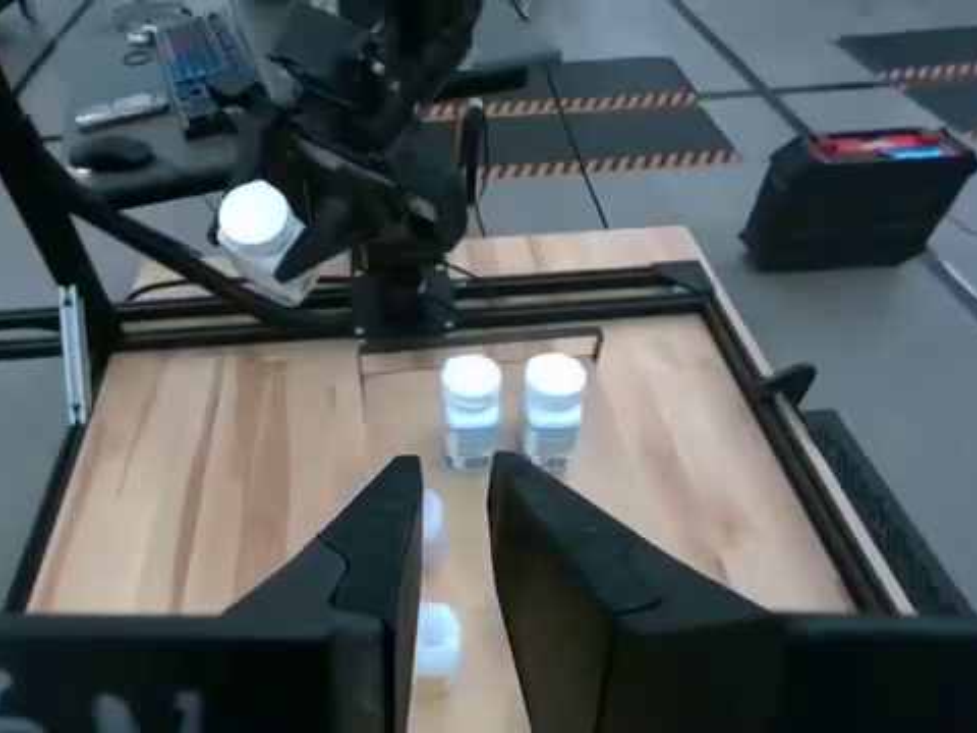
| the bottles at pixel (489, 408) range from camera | 0.45 m |
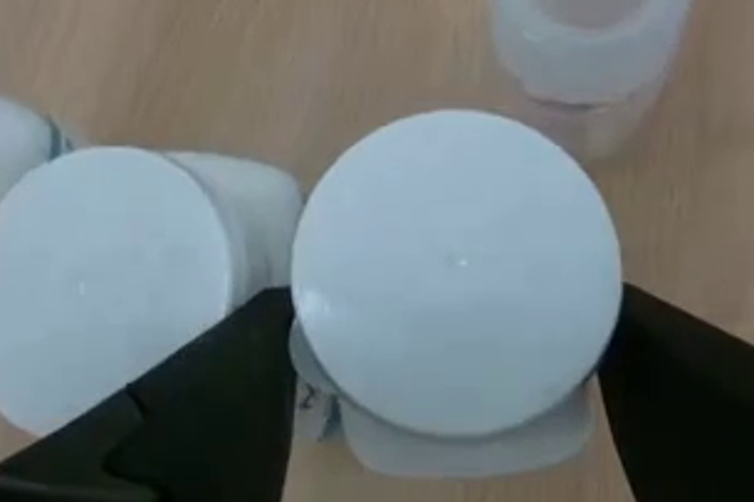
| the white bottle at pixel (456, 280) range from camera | 0.10 m |
